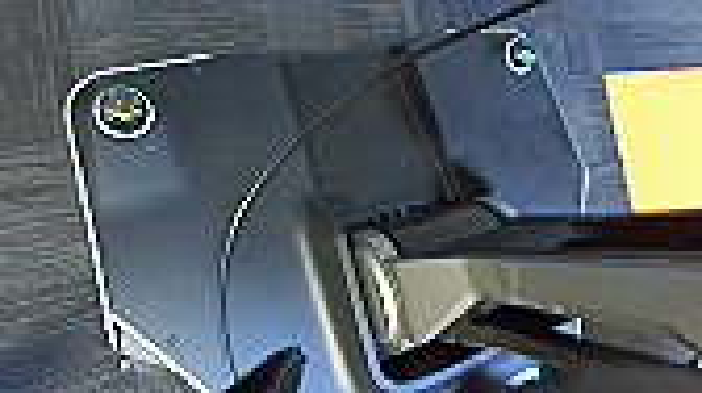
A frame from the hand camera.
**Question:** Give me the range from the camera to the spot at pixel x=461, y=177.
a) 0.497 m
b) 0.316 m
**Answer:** a) 0.497 m

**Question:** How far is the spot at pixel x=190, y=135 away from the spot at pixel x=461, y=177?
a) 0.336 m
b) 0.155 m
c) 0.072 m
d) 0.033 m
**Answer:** a) 0.336 m

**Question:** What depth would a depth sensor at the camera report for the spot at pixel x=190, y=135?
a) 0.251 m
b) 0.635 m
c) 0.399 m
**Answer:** c) 0.399 m

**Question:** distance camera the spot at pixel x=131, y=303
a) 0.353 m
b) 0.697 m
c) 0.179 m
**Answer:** a) 0.353 m

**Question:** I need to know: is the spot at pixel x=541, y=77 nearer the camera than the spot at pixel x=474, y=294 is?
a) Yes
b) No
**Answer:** b) No

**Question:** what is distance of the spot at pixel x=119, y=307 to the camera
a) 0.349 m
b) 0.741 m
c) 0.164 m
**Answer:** a) 0.349 m

